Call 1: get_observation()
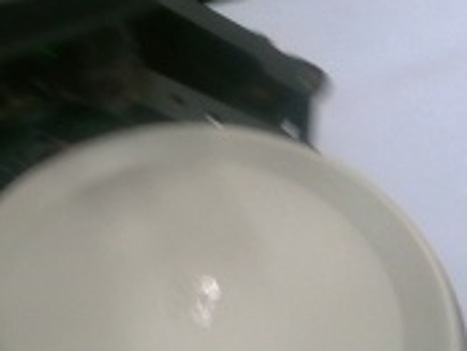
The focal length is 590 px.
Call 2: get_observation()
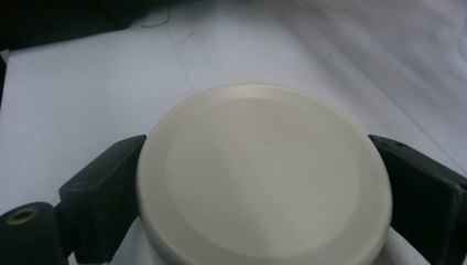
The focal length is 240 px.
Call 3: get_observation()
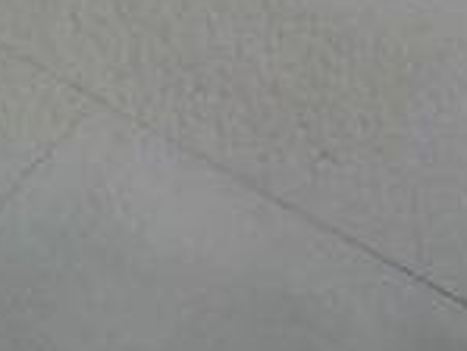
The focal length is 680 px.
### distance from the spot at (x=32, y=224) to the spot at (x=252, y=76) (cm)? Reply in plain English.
The Euclidean distance from the spot at (x=32, y=224) to the spot at (x=252, y=76) measures 6.2 centimeters.

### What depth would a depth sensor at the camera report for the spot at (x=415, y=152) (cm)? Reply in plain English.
By my estimate, the spot at (x=415, y=152) is 15.3 centimeters from the camera.

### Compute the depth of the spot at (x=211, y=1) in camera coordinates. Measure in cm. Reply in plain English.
The spot at (x=211, y=1) is at a depth of 18.0 centimeters.

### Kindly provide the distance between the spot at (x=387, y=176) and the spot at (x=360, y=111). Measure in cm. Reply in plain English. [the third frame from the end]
In the real scene, the spot at (x=387, y=176) and the spot at (x=360, y=111) are separated by 6.1 centimeters, point to point.

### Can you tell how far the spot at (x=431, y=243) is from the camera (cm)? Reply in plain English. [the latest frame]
The depth at the spot at (x=431, y=243) is 14.2 centimeters.

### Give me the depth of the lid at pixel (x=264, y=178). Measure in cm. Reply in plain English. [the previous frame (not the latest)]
Looking through the camera, the lid at pixel (x=264, y=178) is about 7.3 centimeters away.

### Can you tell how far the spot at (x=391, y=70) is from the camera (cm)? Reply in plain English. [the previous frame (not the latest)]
The depth at the spot at (x=391, y=70) is 13.2 centimeters.

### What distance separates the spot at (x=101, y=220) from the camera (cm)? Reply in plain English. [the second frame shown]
The distance from the camera to the spot at (x=101, y=220) is 6.1 centimeters.

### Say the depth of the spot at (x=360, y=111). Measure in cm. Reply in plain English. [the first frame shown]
The distance between the lens and the spot at (x=360, y=111) is 41.1 centimeters.

